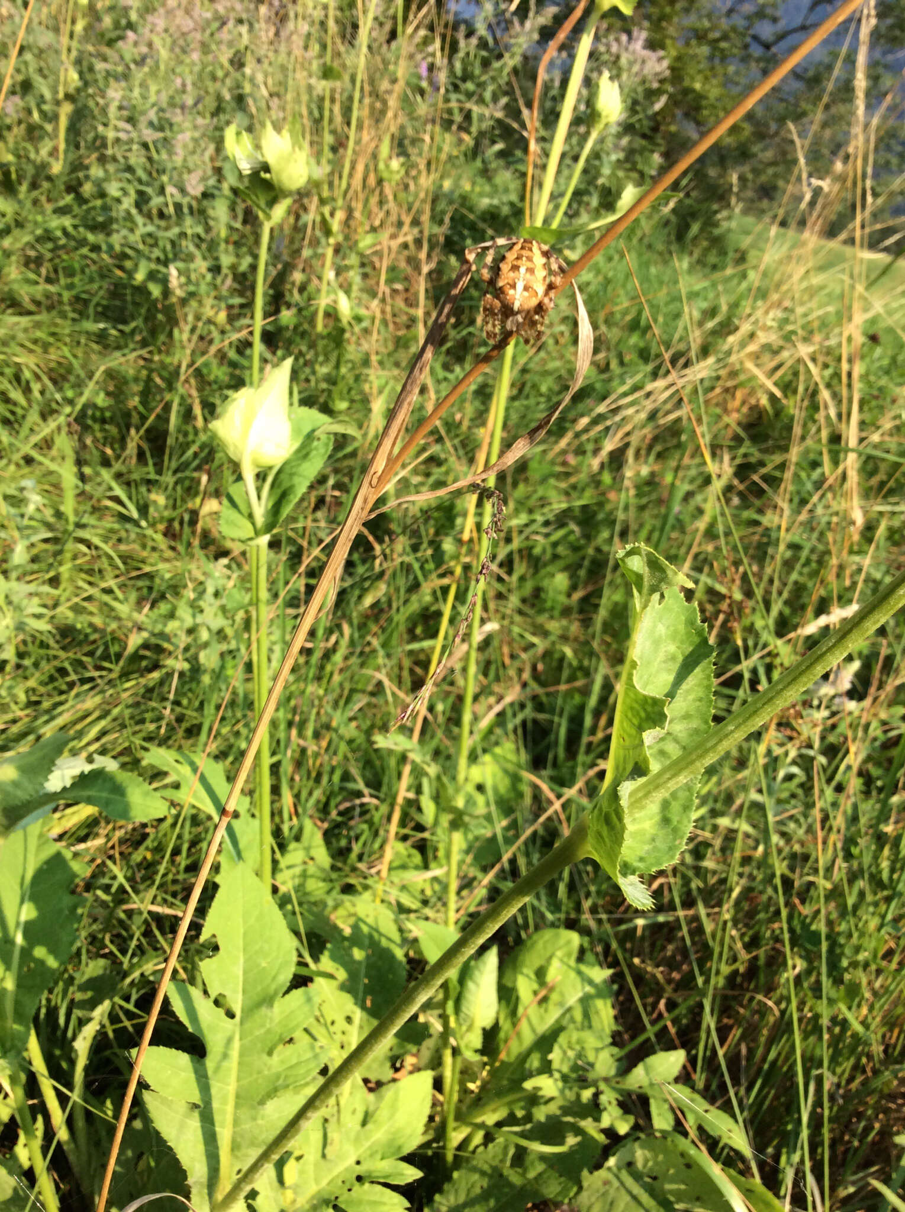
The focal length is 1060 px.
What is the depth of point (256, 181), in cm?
38.5
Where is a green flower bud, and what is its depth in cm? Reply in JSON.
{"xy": [258, 422], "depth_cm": 31.0}
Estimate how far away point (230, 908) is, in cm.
31.9
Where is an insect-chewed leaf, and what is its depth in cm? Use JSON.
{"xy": [654, 726], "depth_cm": 19.4}
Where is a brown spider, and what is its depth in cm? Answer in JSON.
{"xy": [520, 291], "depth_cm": 21.4}
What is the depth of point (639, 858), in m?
0.203
